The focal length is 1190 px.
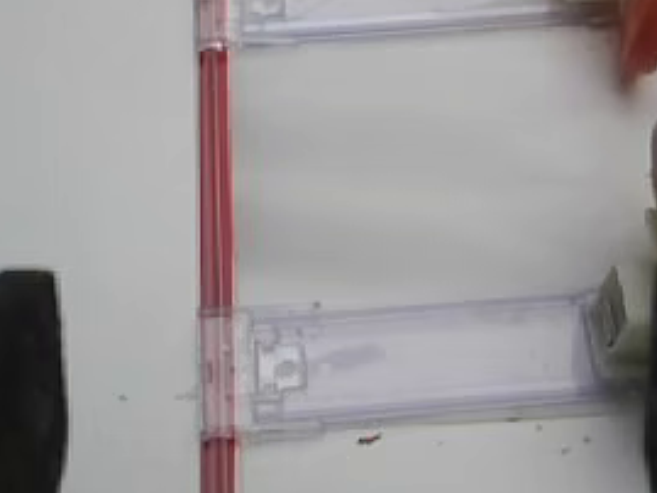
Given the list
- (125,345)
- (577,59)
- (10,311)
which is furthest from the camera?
(577,59)

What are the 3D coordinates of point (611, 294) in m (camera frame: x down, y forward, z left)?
(0.014, 0.354, -0.083)

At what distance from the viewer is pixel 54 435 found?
0.397 ft

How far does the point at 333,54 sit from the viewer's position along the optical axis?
1.386 feet

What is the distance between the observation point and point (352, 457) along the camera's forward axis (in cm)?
36.7

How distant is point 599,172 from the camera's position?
15.78 inches

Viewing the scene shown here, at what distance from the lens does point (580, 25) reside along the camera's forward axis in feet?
1.391

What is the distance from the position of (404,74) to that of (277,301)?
0.094m

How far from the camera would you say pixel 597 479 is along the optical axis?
1.188ft

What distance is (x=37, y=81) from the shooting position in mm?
422

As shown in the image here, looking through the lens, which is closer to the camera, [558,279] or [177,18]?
[558,279]

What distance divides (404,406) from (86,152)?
13.8 cm

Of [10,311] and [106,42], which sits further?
[106,42]

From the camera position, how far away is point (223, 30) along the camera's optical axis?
0.428 m

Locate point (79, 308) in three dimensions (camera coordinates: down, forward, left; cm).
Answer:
(1.9, 38.8, 7.9)

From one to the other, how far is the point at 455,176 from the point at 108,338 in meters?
0.124

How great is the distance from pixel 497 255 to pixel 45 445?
11.25 inches

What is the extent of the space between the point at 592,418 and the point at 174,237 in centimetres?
14.3

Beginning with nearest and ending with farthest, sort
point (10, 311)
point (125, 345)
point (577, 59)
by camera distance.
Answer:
point (10, 311) < point (125, 345) < point (577, 59)

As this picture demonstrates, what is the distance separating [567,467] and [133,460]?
0.420 feet

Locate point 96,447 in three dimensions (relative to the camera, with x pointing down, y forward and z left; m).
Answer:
(0.059, 0.371, 0.069)

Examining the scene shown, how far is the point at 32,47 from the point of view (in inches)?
16.85

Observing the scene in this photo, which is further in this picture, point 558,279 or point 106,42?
point 106,42
